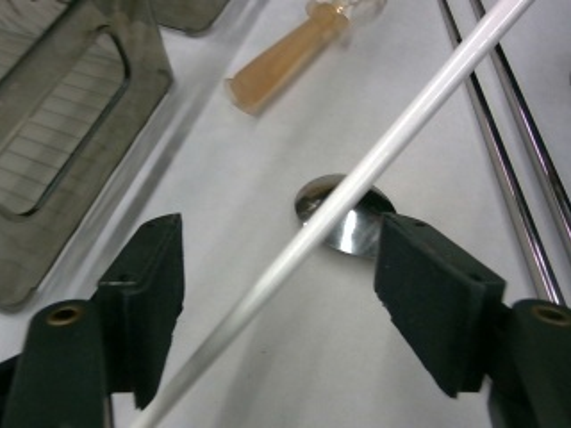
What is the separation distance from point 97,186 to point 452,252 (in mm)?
157

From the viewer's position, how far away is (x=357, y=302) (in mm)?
160

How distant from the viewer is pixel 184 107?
0.676 ft

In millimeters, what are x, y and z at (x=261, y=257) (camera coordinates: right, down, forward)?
(-11, 19, 168)

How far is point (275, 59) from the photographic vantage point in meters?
0.204

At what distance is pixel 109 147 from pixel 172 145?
0.104ft

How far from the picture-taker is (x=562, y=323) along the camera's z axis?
66 millimetres

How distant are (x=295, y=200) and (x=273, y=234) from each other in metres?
0.019

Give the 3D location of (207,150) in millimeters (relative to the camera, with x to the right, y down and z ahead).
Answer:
(-40, -32, 194)

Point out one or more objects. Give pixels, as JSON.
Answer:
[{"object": "spoon", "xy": [345, 218]}]

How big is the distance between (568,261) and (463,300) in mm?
129

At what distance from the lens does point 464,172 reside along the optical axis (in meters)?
0.187

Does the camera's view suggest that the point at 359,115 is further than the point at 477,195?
Yes

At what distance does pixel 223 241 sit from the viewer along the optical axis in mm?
171

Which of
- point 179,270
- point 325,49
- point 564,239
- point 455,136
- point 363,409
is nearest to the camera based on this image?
point 179,270

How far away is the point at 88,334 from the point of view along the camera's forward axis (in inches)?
2.28

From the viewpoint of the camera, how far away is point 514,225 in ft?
0.573

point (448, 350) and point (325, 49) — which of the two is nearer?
point (448, 350)
